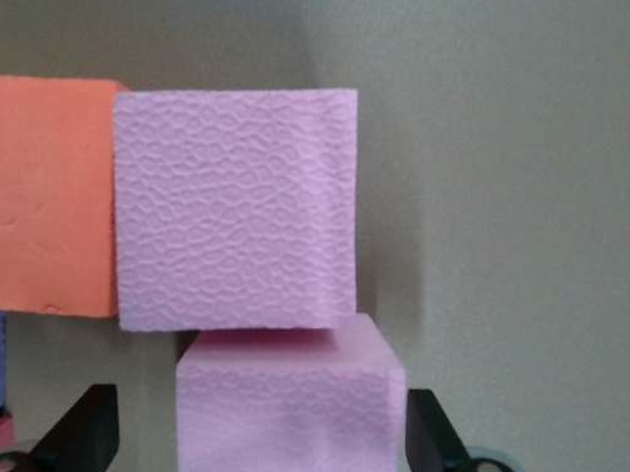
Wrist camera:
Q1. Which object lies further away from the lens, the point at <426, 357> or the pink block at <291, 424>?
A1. Probably the point at <426, 357>.

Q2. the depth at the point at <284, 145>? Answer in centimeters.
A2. It's 11.6 centimeters away.

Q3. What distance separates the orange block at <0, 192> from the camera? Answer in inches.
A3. Maybe 4.6 inches.

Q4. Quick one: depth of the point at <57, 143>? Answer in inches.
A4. About 4.6 inches.

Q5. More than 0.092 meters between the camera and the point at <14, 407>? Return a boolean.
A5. True

